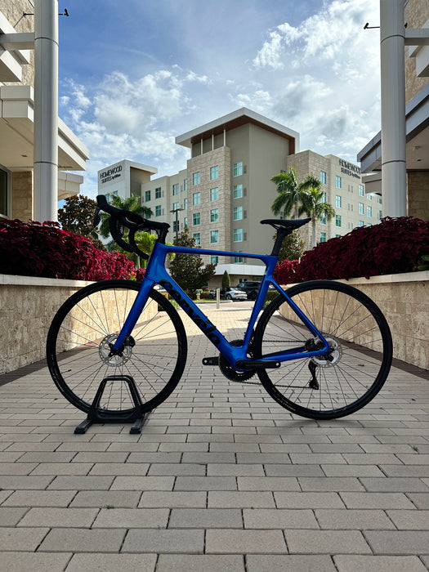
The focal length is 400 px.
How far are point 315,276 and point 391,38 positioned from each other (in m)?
5.47

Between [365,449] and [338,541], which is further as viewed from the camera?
[365,449]

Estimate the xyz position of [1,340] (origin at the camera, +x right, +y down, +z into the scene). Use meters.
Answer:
(-2.42, 0.62, 4.50)

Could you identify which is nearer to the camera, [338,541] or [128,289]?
[338,541]

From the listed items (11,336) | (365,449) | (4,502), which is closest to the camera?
(4,502)

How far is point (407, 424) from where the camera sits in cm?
295

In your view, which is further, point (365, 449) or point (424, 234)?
point (424, 234)

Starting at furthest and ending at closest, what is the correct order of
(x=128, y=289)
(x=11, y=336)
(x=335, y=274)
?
1. (x=335, y=274)
2. (x=11, y=336)
3. (x=128, y=289)

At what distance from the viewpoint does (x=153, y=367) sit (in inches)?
176

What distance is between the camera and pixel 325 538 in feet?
5.27

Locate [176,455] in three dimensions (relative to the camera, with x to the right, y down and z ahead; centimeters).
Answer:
(-23, 103, 240)

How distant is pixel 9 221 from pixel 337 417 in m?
5.09

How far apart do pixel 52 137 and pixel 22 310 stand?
5.47 meters

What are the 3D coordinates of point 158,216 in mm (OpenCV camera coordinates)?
(-8944, -11083, 62938)

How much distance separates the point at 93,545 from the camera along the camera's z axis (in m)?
1.56

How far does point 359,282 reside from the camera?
6.42 meters

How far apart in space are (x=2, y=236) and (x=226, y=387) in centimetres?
345

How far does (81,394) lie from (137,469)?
153 centimetres

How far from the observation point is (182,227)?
2381 inches

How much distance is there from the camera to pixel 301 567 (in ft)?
4.72

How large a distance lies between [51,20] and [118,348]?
9187mm

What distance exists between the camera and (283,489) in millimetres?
2002

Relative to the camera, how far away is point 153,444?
2.59 metres
